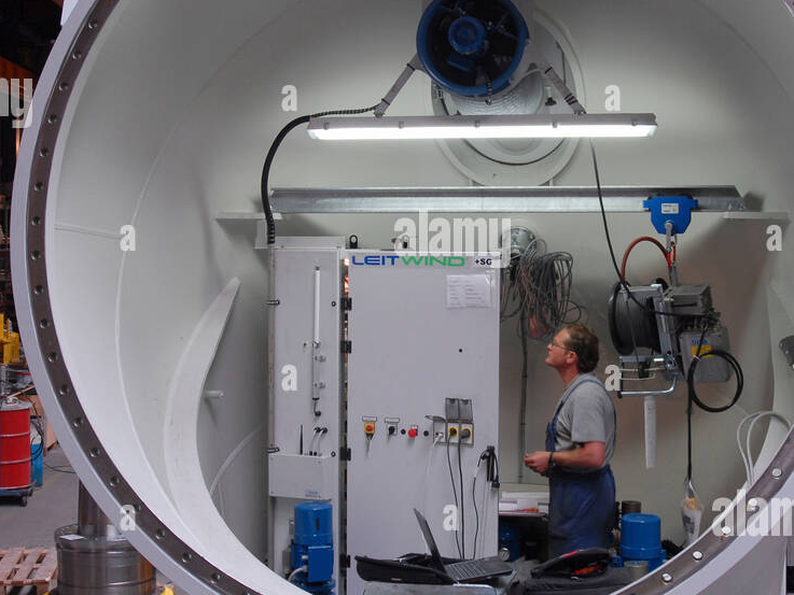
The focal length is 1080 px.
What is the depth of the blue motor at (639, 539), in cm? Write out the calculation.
Edges: (642, 512), (642, 572)
Real span: about 25.4 cm
Span in the image = 572 - 512 = 60 px
Distance = focal length * real span / span in the image = 1080 * 25.4 / 60 = 457.2 cm
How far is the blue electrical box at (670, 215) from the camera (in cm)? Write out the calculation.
Edges: (643, 205), (697, 205)
Real span: about 20.2 cm
Span in the image = 697 - 643 = 54 px
Distance = focal length * real span / span in the image = 1080 * 20.2 / 54 = 404.0 cm
